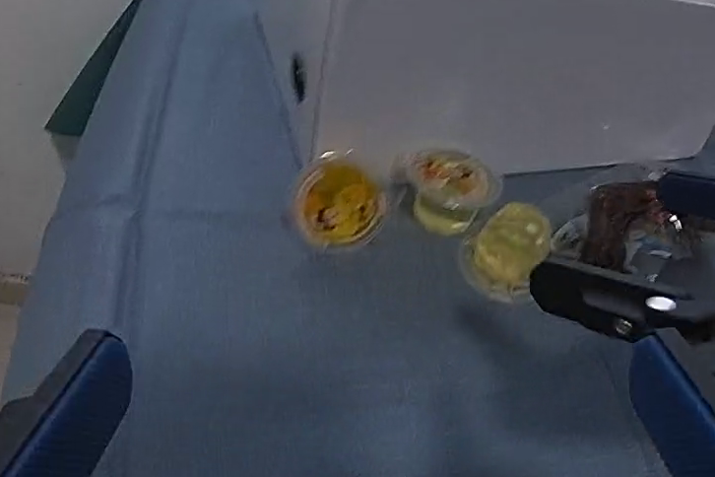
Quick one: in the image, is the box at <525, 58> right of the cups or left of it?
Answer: Right
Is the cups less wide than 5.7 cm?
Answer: Yes
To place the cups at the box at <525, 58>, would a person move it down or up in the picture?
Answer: Up
